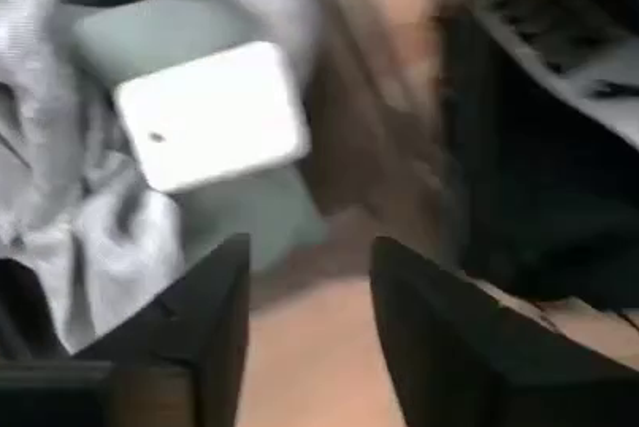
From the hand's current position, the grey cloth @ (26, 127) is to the left.
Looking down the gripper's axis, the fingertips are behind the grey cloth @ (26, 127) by 5.3 cm.
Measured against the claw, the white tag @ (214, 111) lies left.
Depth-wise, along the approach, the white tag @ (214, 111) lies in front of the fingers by 5.3 cm.
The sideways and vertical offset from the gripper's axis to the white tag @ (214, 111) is 2.5 cm left and 2.2 cm up.
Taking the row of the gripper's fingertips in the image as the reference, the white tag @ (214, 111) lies above it.
